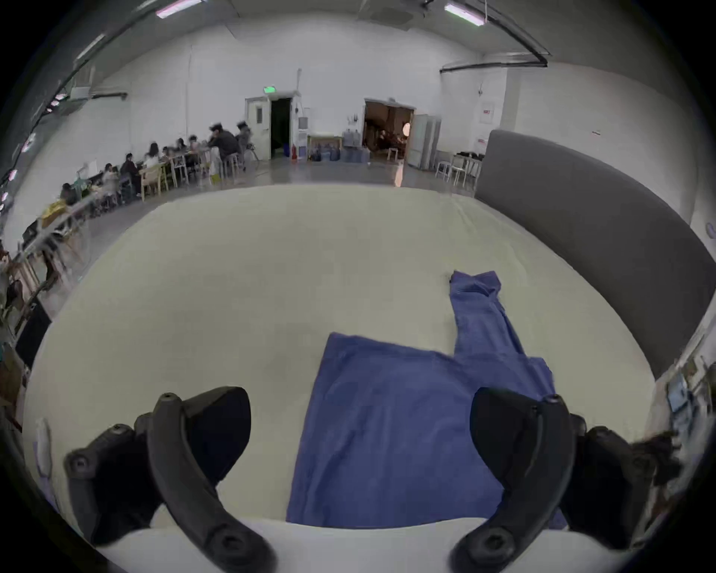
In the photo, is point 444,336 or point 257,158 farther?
point 257,158

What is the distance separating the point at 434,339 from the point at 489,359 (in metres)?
0.10

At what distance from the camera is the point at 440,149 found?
5.58 metres

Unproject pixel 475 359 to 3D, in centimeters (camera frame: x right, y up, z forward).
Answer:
(18.2, -11.3, 28.7)

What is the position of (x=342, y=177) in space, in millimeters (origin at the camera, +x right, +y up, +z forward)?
(-303, 2152, 3812)

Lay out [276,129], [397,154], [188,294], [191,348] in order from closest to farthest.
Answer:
[191,348] → [188,294] → [276,129] → [397,154]

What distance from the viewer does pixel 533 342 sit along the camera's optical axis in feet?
1.05

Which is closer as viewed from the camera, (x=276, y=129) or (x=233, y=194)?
(x=233, y=194)

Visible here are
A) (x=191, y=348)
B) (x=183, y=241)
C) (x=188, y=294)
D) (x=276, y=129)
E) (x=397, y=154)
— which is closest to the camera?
(x=191, y=348)

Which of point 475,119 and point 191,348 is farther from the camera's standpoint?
point 475,119

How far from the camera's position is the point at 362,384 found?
252mm

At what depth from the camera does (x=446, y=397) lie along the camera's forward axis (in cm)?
24.0

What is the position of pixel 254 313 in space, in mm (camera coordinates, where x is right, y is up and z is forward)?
(-175, -44, 328)

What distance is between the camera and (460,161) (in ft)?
18.16

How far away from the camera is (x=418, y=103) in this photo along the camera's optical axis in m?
5.04

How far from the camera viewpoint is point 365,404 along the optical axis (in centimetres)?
23.0

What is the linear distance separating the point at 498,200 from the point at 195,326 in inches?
57.29

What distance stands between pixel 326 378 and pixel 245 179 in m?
4.51

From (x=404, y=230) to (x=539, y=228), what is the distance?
0.79m

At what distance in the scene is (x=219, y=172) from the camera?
336.0cm

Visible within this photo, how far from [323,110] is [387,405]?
705.5 cm

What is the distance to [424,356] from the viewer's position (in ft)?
0.96

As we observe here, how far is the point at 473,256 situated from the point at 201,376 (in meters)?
0.68
